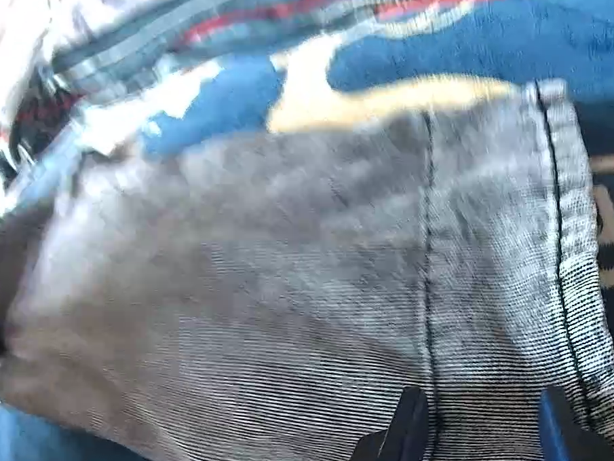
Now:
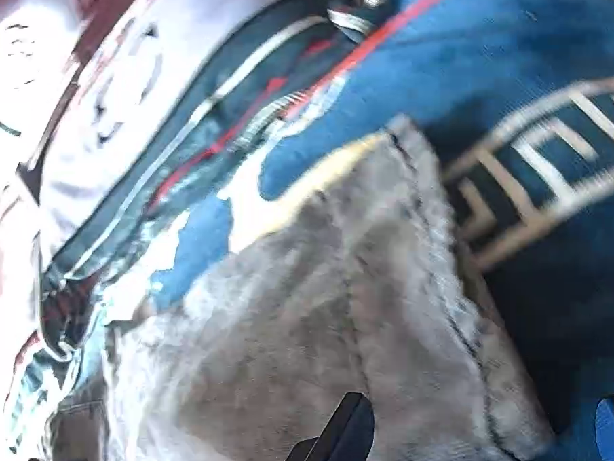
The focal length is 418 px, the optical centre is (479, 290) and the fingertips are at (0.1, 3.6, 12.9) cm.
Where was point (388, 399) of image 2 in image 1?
[461, 396]
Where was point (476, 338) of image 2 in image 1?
[597, 372]
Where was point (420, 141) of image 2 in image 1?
[573, 121]
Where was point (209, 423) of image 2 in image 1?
[186, 328]
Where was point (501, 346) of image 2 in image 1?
out of view
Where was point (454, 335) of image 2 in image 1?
[566, 357]
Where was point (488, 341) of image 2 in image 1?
[611, 381]
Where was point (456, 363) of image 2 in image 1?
[560, 388]
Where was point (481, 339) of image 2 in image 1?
[603, 375]
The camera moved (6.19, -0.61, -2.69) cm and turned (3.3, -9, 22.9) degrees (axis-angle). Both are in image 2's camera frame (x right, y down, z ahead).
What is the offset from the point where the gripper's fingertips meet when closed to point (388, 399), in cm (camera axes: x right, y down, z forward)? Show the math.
In image 1: (461, 396)
Lens distortion: small
With the camera's turn undone = (461, 396) rotated by (-3.3, 9, -22.9) degrees = (574, 408)
Shift in x = 574 - 388 = 186 px
Pixels from centre = 574 - 479 = 95 px
Depth = (focal length * move right - pixels from centre * move ahead) / shift = (418 * 6.19 - 95 * (-2.69)) / 186 = (2587.42 - (-255.55)) / 186 = 2842.97 / 186 = 15.3 cm
Right of the camera: about -3.5 cm
Down from the camera: about 4.1 cm
Offset = (right, down, depth) - fingertips = (-3.5, 4.1, 15.3) - (0.1, 3.6, 12.9) = (-3.6, 0.5, 2.4) cm
Would closing now pinch that exact spot? no
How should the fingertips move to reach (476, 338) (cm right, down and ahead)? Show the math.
In image 1: (597, 372)
Lens distortion: small
With the camera's turn undone = (597, 372) rotated by (-3.3, 9, -22.9) degrees = (702, 333)
Shift in x = 702 - 476 = 226 px
Pixels from centre = 702 - 479 = 223 px
Depth = (focal length * move right - pixels from centre * move ahead) / shift = (418 * 6.19 - 223 * (-2.69)) / 226 = (2587.42 - (-599.87)) / 226 = 3187.29 / 226 = 14.1 cm
Right of the camera = (x - centre x) * depth / focal length = (476 - 479) * 14.1 / 418 = -0.1 cm
Down from the camera = (y - centre y) * depth / focal length = (338 - 290) * 14.1 / 418 = 1.6 cm
Offset = (right, down, depth) - fingertips = (-0.1, 1.6, 14.1) - (0.1, 3.6, 12.9) = (-0.2, -2.0, 1.2) cm
Would closing now pinch that exact spot? no
